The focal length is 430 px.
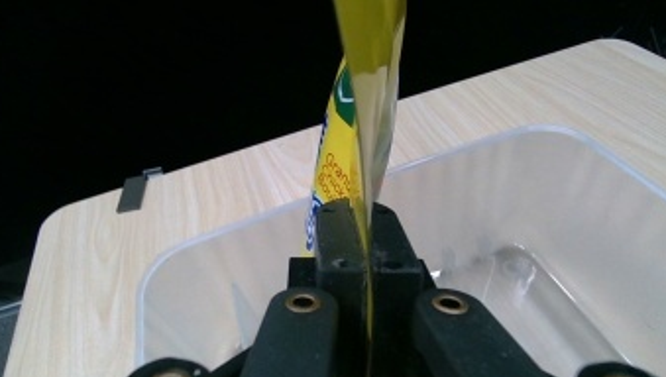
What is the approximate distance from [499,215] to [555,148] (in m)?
0.06

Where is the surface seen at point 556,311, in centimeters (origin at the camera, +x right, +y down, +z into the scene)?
(13.1, 7.2, 25.6)

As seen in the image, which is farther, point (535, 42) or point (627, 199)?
point (535, 42)

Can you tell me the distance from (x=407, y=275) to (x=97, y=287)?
311 millimetres

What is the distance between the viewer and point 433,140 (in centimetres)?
38.5

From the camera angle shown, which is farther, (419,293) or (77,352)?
(77,352)

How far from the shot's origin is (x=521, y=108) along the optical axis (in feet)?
1.32

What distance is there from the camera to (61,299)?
0.31 metres

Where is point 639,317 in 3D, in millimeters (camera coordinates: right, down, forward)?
(156, 66, 224)

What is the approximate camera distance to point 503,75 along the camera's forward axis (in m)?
0.45

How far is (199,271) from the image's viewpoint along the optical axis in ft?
0.71

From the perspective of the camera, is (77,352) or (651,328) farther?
(77,352)

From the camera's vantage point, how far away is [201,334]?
229 mm

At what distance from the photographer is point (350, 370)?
0.08 metres

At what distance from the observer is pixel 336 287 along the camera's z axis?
0.251ft

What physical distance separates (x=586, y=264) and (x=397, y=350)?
21.5 cm

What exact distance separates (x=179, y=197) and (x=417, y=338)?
343 mm
